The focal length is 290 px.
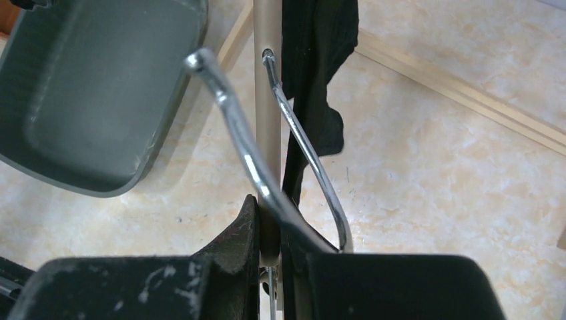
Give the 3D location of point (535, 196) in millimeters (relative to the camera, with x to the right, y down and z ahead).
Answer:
(387, 53, 437)

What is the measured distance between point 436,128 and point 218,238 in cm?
44.8

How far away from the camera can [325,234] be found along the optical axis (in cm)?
44.5

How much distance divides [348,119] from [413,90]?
4.46 inches

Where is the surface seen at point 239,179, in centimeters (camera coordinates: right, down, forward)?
(-6.9, 2.7, 45.3)

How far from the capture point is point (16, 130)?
0.447 m

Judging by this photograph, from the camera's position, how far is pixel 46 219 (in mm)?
460

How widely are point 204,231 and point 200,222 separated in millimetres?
16

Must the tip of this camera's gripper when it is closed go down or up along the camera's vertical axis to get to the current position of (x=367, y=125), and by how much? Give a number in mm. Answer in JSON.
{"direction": "up", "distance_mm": 77}

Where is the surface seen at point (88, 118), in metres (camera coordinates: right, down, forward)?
(-0.316, -0.071, 0.463)

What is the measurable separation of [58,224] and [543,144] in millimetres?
772

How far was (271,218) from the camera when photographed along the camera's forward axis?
12.8 cm

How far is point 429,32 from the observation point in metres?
0.457

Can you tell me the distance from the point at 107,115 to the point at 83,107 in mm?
43

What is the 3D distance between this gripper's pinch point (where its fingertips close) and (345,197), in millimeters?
316

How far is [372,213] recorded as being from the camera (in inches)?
17.48

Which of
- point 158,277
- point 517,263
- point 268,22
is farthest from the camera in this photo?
point 517,263

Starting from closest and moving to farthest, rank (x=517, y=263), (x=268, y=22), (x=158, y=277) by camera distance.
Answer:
(x=158, y=277) → (x=268, y=22) → (x=517, y=263)

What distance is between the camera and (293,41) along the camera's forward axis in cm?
15.7

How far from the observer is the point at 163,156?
45.9cm

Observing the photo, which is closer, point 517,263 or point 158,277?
point 158,277

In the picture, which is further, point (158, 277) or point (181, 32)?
point (181, 32)

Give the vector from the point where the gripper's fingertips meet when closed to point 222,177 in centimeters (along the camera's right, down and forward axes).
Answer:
(-9.1, 0.3, 30.5)

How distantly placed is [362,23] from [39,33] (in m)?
0.502

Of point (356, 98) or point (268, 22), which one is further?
point (356, 98)

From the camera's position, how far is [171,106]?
414 millimetres

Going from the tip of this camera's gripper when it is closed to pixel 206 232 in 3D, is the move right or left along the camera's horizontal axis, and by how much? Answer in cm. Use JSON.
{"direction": "left", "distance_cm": 11.6}
